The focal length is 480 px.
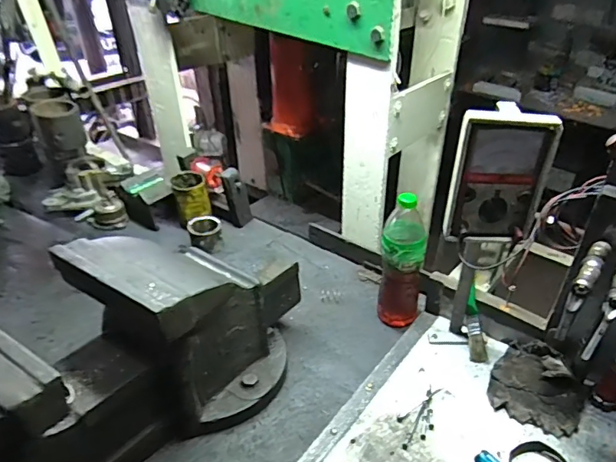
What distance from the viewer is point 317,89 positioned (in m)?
1.328

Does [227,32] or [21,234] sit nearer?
[21,234]

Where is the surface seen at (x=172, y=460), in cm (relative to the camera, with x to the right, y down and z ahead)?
(-19.0, 32.9, 68.5)

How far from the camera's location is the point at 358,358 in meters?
0.845

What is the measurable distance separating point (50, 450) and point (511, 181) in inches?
25.29

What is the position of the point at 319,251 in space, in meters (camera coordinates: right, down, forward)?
(0.034, 0.053, 1.121)

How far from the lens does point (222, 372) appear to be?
0.735 meters

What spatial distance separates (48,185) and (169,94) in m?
0.385

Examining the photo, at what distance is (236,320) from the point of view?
28.50 inches

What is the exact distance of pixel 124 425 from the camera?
2.138 ft

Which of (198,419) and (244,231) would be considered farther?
(244,231)

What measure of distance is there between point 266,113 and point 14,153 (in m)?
0.626

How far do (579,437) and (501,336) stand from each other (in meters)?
0.219

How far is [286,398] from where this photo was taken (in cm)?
77.3

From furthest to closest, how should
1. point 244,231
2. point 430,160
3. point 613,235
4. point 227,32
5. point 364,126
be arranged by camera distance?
point 227,32 → point 430,160 → point 244,231 → point 364,126 → point 613,235

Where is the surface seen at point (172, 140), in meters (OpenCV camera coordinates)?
(-0.359, -0.237, 1.472)

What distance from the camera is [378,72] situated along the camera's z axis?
97.2cm

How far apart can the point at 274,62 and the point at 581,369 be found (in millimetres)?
1006

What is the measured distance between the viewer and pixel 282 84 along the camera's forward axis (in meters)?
1.324

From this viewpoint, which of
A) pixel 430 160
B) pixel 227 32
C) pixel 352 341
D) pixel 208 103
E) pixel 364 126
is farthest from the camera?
pixel 208 103

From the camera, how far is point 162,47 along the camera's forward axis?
1.367 m

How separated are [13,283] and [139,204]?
11.44 inches

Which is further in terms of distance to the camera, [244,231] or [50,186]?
[50,186]
